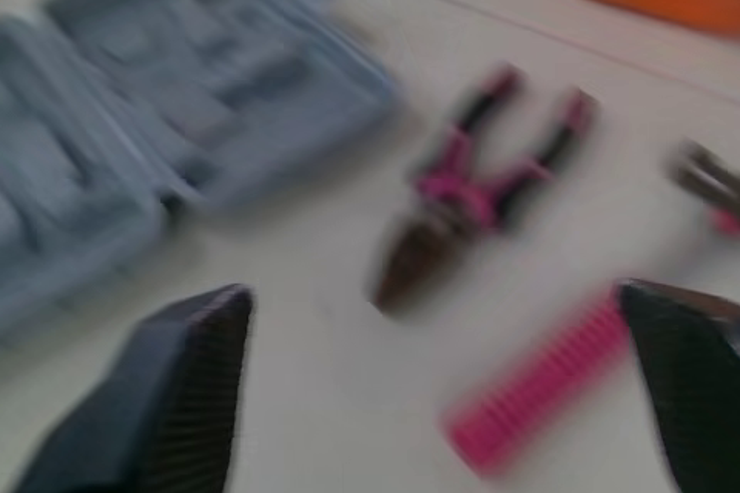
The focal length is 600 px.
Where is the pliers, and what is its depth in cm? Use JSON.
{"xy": [463, 207], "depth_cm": 26.0}
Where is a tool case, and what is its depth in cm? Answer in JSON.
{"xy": [174, 79], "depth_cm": 31.0}
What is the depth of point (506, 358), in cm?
22.1
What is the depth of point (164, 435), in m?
0.063
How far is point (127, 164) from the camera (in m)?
0.272
